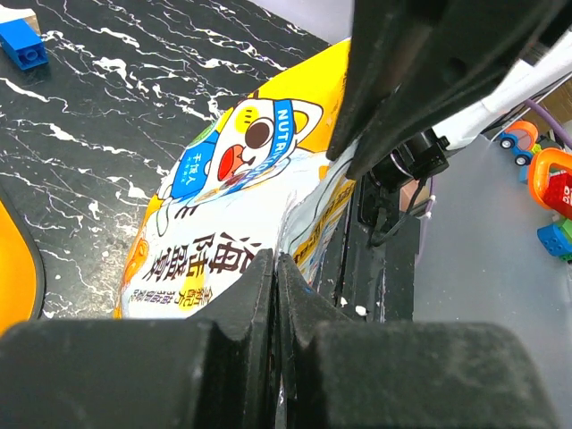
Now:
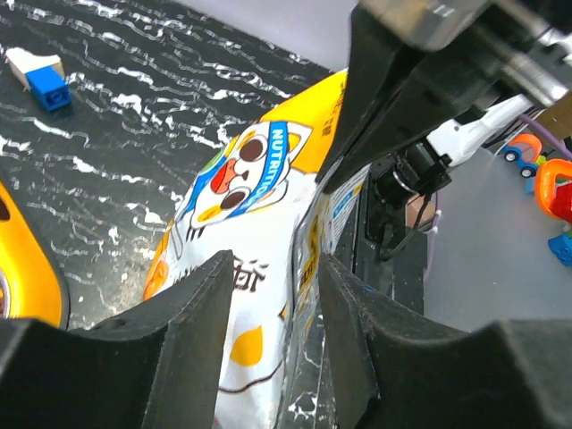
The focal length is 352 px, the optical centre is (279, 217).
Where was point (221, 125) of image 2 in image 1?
[212, 96]
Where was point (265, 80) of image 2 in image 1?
[260, 51]
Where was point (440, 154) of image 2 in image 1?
[438, 136]
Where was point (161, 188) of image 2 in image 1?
[146, 161]
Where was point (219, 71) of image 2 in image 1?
[212, 37]
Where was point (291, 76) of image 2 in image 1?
[288, 47]
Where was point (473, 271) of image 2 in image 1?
[463, 258]
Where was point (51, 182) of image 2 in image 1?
[25, 150]
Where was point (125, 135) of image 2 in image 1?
[108, 102]
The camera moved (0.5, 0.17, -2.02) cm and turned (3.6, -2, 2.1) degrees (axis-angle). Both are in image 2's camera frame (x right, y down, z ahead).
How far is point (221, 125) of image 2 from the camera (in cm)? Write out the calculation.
Match in image 1: (212, 96)
Lens distortion: small
Corrected for the turn = (212, 96) rotated by (-3.6, 2, -2.1) degrees = (222, 123)
Disparity in y = 123 - 125 = -2 px, too small to triangulate
Depth by eye ≈ 54.1 cm
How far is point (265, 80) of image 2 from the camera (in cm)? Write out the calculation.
Match in image 1: (260, 51)
Lens distortion: small
Corrected for the turn = (260, 51) rotated by (-3.6, 2, -2.1) degrees = (267, 78)
Disparity in x = 267 - 265 = 2 px, too small to triangulate
Depth by eye ≈ 61.9 cm
